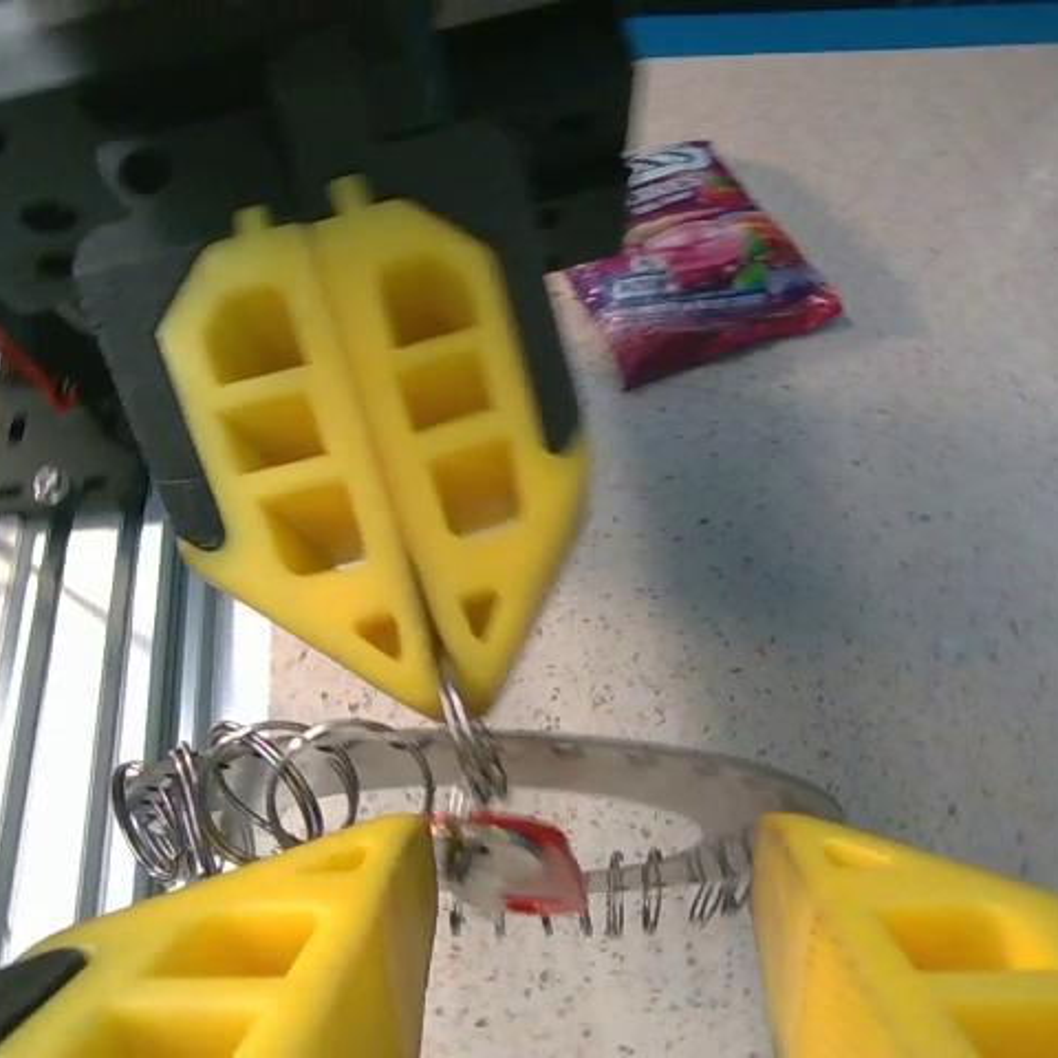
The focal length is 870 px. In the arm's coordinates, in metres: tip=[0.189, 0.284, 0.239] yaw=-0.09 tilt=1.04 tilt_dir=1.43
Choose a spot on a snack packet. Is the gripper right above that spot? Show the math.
Snack packet: at (706, 281)
Where the gripper would land: (535, 1019)
Offset right in the picture ~ 0.077 m
Offset up in the picture ~ 0.326 m
Picture right, in the arm's axes = (cos(yaw), sin(yaw)) = (cos(-0.09), sin(-0.09)) = (0.996, -0.090)
Picture up, in the arm's axes = (-sin(yaw), cos(yaw)) = (0.090, 0.996)
Move = offset right * picture right + offset up * picture up = 0.077 * (0.996, -0.090) + 0.326 * (0.090, 0.996) = (0.106, 0.318) m
Goal = tip + move = (0.189, 0.284) + (0.106, 0.318) = (0.295, 0.602) m
Length of the move = sqrt(0.106**2 + 0.318**2) = 0.335 m
Lined up (within 0.02 m)? 0.335 >= 0.02, so no
